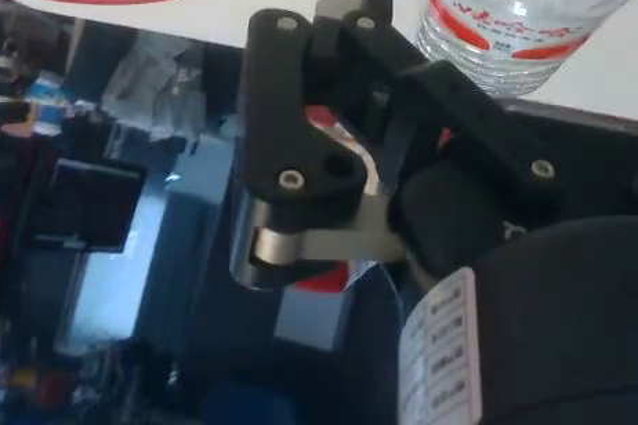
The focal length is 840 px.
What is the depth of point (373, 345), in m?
4.903
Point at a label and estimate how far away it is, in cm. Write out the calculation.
Position in the image: (513, 37)
Opposite edges: (431, 8), (579, 46)
Apparent size = sqrt((579 - 431)^2 + (46 - 8)^2) = 153 px
Real size ≈ 4.8 cm
Distance from the camera = focal length * real size / apparent size = 840 * 4.8 / 153 = 26.4 cm
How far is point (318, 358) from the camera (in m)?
4.936
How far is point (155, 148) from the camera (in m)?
4.909
